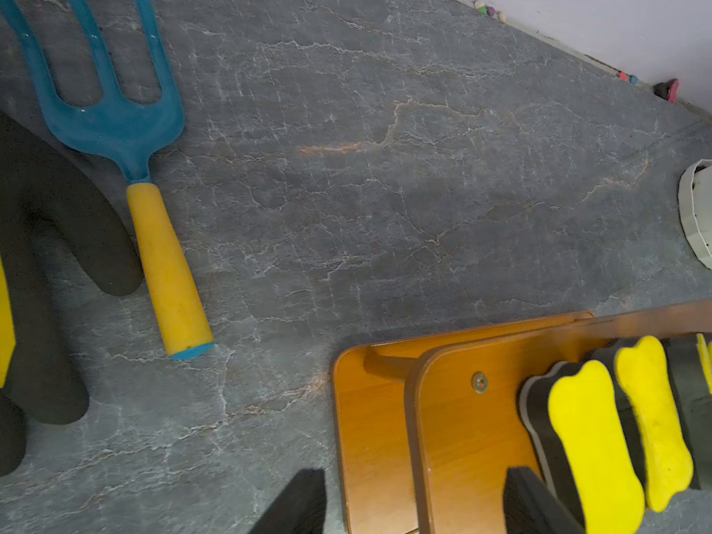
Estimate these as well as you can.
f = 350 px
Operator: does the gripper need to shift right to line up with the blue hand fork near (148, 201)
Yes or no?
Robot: No
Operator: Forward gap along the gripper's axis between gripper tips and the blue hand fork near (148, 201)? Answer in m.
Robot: About 0.145 m
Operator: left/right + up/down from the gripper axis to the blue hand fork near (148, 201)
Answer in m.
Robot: 0.156 m left, 0.040 m up
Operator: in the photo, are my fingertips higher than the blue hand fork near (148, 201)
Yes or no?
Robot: No
